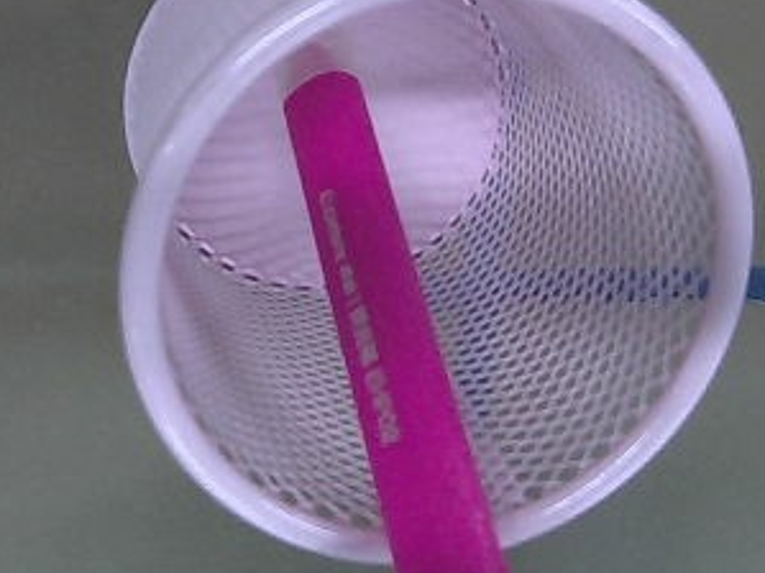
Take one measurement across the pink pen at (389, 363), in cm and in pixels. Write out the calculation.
True size: about 1.5 cm
Edges: (348, 376), (439, 349)
Apparent size = sqrt((439 - 348)^2 + (376 - 349)^2) = 95 px
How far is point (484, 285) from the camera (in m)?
0.237
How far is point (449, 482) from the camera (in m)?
0.171
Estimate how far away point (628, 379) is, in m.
0.190
